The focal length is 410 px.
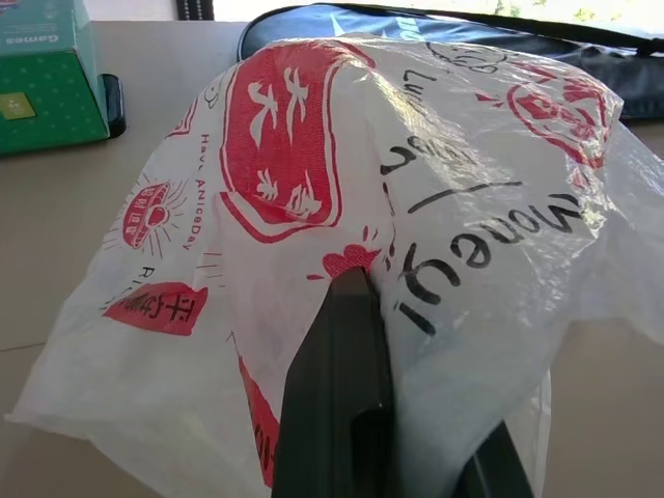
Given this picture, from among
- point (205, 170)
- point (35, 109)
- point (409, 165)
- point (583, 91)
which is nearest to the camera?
point (409, 165)

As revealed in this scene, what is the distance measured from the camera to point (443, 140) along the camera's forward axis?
9.2 centimetres

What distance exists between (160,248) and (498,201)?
0.494 ft

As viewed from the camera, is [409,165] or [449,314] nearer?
[449,314]

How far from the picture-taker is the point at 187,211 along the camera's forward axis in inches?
7.00

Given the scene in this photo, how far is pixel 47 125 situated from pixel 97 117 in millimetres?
33

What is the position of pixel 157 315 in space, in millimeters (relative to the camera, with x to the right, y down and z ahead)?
(-75, 29, 179)

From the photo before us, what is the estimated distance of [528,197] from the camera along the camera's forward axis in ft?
0.251

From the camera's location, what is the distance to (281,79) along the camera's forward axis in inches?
5.44

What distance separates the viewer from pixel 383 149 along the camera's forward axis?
0.302ft

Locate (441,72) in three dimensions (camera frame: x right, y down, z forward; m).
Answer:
(0.034, -0.054, 0.124)

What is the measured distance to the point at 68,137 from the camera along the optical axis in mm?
306

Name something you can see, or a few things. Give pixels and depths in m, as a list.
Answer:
- bag [416, 187]: 0.079 m

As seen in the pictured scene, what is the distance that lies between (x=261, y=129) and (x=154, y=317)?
0.096 meters

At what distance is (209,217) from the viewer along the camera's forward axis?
16.9 cm

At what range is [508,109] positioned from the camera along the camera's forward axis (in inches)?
4.34

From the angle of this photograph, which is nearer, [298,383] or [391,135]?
[298,383]

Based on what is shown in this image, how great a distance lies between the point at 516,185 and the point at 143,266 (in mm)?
161
